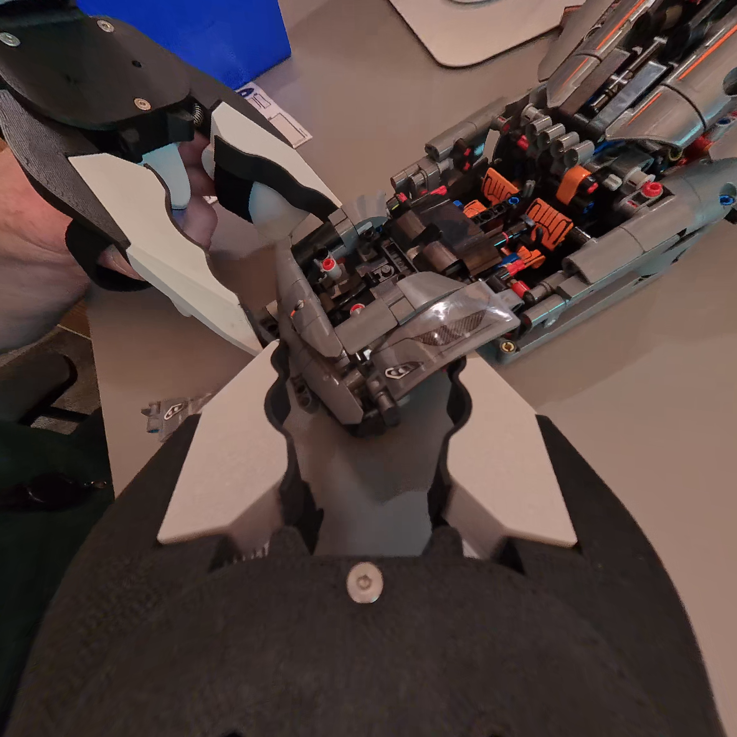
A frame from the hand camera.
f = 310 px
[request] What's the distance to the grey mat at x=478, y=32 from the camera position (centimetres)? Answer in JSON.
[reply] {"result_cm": 27.5}
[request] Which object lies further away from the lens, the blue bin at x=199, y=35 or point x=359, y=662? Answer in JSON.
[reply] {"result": "blue bin at x=199, y=35"}
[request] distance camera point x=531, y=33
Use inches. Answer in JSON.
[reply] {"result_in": 10.1}
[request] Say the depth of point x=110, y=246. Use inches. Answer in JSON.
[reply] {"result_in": 5.8}
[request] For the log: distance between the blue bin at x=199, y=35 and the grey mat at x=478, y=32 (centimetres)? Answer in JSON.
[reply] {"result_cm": 26.0}
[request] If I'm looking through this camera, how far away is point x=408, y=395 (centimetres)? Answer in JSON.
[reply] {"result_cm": 17.2}
